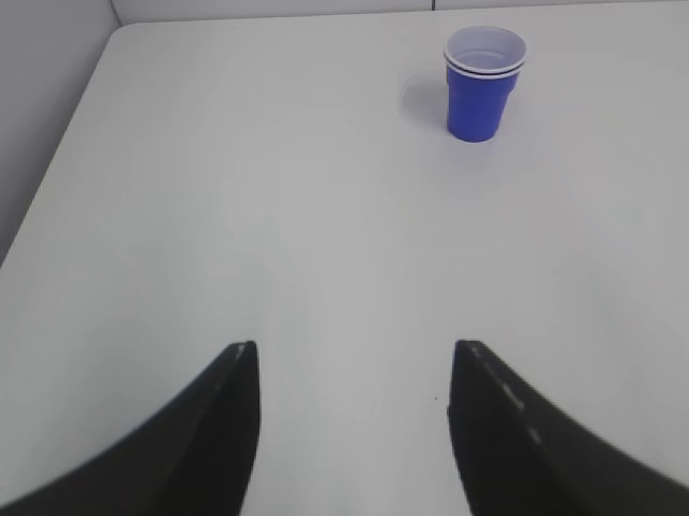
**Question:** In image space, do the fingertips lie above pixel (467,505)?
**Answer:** yep

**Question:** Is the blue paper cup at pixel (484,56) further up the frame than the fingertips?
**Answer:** yep

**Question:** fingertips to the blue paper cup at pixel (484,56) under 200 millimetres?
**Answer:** nope

